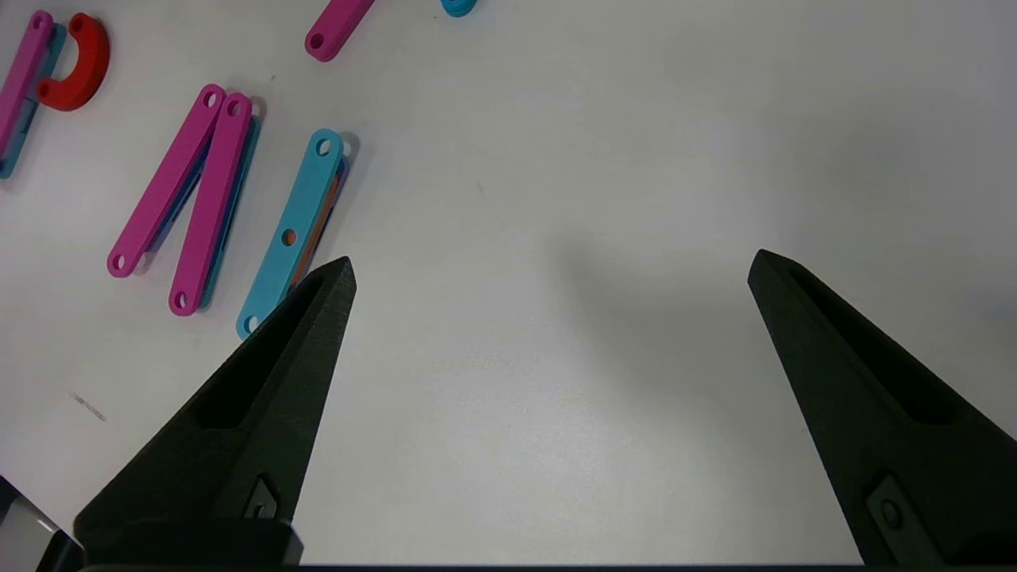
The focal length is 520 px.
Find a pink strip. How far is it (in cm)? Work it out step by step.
Location: (234, 117)
Opposite edges: (181, 315), (240, 94)
Apparent size = √((240 - 181)² + (315 - 94)²) = 229 px
Actual size ≈ 12.9 cm
Depth = focal length × actual size / apparent size = 520 × 12.9 / 229 = 29.3 cm
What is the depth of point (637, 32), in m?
0.235
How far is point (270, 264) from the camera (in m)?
0.270
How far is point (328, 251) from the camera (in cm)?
27.3
